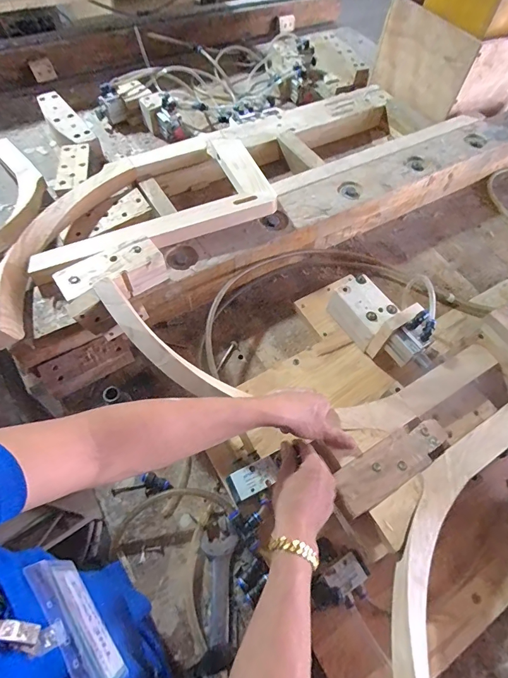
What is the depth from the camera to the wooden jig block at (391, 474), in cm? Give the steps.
Edges: (337, 505), (444, 430)
Real size parallel to the image plane ≈ 18.0 cm
Size in the image = √((444 - 337)² + (505 - 430)²) = 131 px
Focal length ≈ 370 px
Depth = focal length × real size / size in the image = 370 × 18.0 / 131 = 50.8 cm
